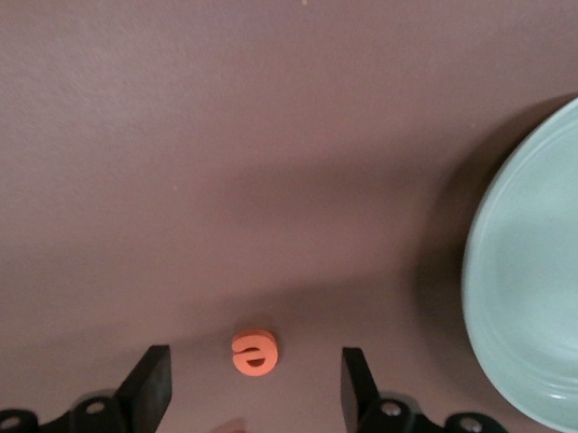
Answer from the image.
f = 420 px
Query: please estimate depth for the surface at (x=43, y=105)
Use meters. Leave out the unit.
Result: 0.206
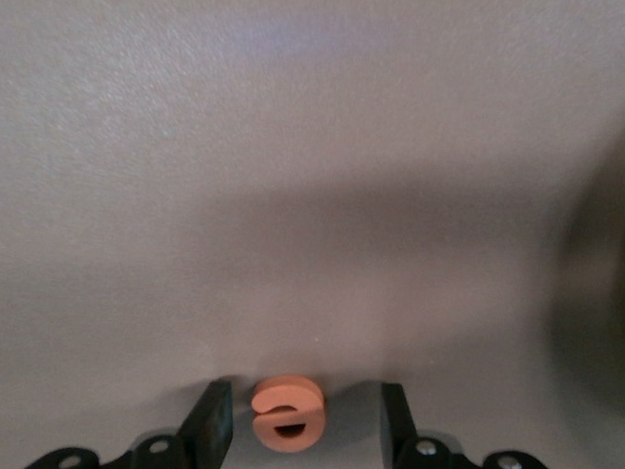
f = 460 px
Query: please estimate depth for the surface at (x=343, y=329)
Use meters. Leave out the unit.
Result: 0.154
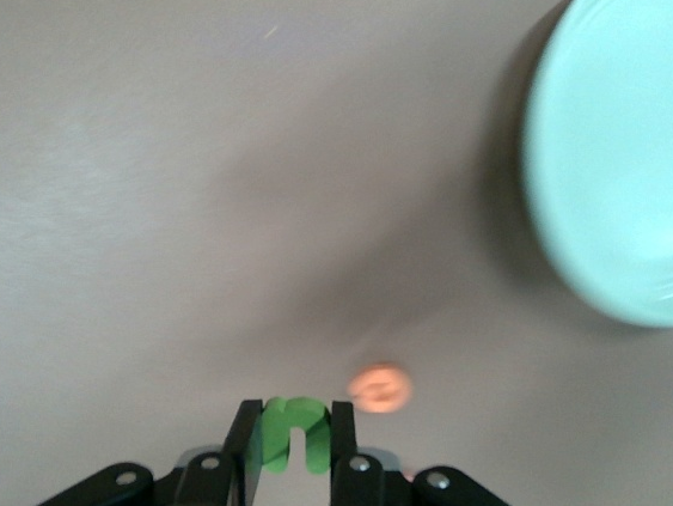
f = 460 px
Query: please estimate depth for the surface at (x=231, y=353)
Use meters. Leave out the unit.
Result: 0.237
